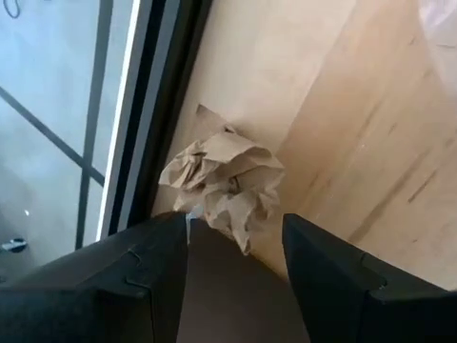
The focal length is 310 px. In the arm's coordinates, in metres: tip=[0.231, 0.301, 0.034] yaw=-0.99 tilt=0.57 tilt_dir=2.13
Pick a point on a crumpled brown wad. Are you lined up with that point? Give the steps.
Crumpled brown wad: at (226, 186)
Where the gripper would land: (256, 215)
Error right in the picture ≈ -0.014 m
Error up in the picture ≈ 0.009 m
Picture right, in the arm's axes = (cos(yaw), sin(yaw)) = (cos(-0.99), sin(-0.99)) = (0.549, -0.836)
Picture up, in the arm's axes = (-sin(yaw), cos(yaw)) = (0.836, 0.549)
Move = error right × picture right + error up × picture up = -0.014 × (0.549, -0.836) + 0.009 × (0.836, 0.549) = (0.000, 0.017) m
New position = tip + move = (0.231, 0.301) + (0.000, 0.017) = (0.231, 0.318) m
Length of the move = √(0.000² + 0.017²) = 0.017 m
Lined up (within 0.02 m)? 0.017 < 0.02, so yes
